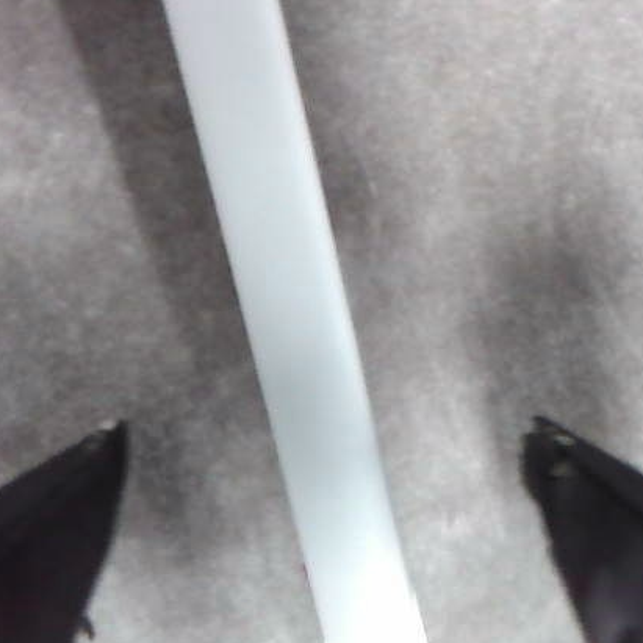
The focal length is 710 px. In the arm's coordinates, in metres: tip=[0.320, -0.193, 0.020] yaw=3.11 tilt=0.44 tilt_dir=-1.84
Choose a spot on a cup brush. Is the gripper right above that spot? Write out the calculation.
Cup brush: at (283, 299)
Where the gripper would land: (327, 443)
Error right in the picture ≈ -0.009 m
Error up in the picture ≈ 0.026 m
Picture right, in the arm's axes = (cos(yaw), sin(yaw)) = (cos(3.11), sin(3.11)) = (-1.000, 0.032)
Picture up, in the arm's axes = (-sin(yaw), cos(yaw)) = (-0.032, -1.000)
Move = error right × picture right + error up × picture up = -0.009 × (-1.000, 0.032) + 0.026 × (-0.032, -1.000) = (0.008, -0.026) m
New position = tip + move = (0.320, -0.193) + (0.008, -0.026) = (0.328, -0.219) m
Length of the move = √(0.008² + (-0.026)²) = 0.027 m
Lined up (within 0.02 m)? 0.027 ≥ 0.02, so no
